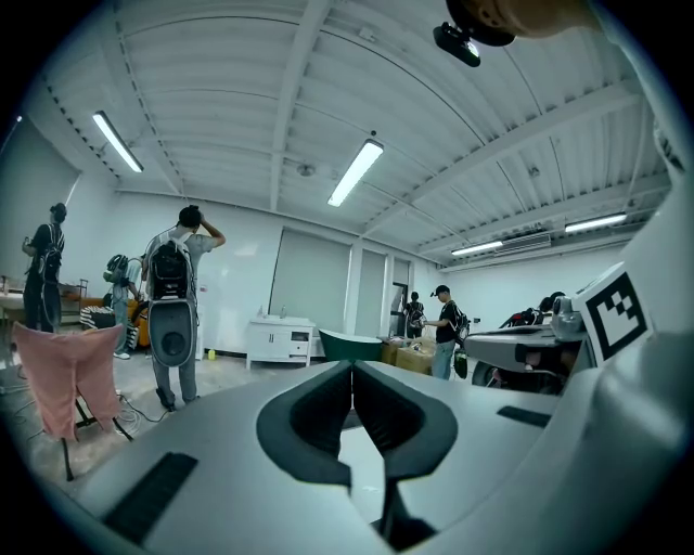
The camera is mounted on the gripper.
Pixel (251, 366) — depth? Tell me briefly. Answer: Pixel (251, 366) appears at a camera distance of 2.13 meters.
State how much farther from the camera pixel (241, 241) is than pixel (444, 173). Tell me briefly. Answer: Pixel (241, 241) sits deeper in the scene than pixel (444, 173), by 0.98 meters.
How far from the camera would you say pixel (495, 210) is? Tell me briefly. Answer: The depth of pixel (495, 210) is 2.12 meters.
